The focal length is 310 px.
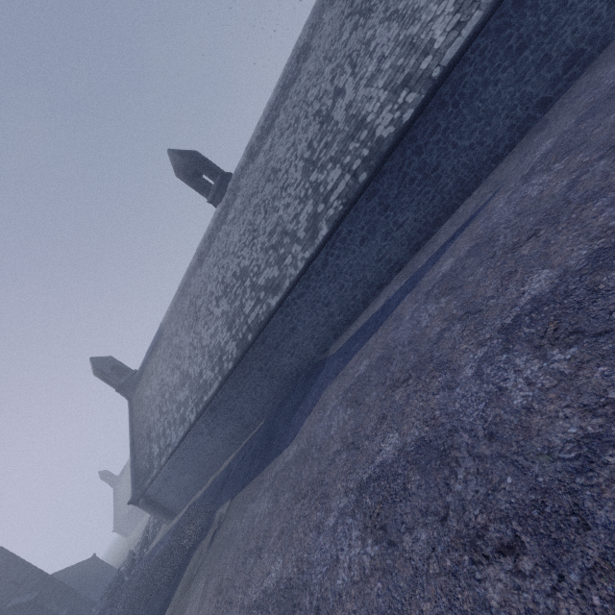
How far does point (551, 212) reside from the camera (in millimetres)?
5199

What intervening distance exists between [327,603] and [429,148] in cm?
1061

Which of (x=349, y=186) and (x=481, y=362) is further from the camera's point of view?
(x=349, y=186)

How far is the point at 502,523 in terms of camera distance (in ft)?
9.25

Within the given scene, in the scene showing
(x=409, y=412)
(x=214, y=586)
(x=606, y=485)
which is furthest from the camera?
(x=214, y=586)

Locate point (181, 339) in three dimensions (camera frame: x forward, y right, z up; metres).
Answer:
(19.67, -8.08, -2.06)

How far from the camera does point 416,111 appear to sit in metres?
8.71

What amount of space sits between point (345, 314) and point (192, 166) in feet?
41.9

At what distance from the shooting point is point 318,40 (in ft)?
42.7

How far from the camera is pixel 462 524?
10.3ft

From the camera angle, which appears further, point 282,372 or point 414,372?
point 282,372

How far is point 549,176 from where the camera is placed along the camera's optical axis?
19.8ft

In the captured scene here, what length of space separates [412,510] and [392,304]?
6.36 m

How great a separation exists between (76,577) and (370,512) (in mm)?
47042

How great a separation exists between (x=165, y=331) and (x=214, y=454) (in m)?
9.49

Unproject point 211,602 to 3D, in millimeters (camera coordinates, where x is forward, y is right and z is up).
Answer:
(7246, -2253, -6963)

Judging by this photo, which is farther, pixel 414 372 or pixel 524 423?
pixel 414 372

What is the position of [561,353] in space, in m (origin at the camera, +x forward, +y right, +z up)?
(3.38, 2.79, -0.50)

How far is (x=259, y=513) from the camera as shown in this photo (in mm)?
8141

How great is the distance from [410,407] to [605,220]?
12.3 ft

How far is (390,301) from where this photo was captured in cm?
979

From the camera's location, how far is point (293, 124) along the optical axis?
44.6 feet

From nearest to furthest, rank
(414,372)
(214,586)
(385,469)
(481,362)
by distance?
(481,362), (385,469), (414,372), (214,586)
